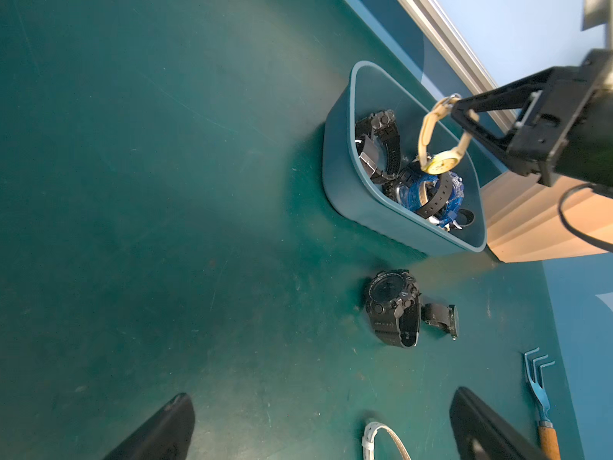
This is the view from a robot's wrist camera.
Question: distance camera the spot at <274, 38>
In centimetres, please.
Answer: 29.9 centimetres.

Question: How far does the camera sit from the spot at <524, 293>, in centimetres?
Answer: 50.2 centimetres.

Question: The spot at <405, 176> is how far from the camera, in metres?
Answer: 0.319 metres.

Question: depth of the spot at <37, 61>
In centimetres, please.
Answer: 17.6 centimetres.

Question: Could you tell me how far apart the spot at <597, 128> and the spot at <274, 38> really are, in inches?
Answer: 11.7 inches.

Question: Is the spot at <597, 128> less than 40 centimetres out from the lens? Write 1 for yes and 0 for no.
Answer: 1

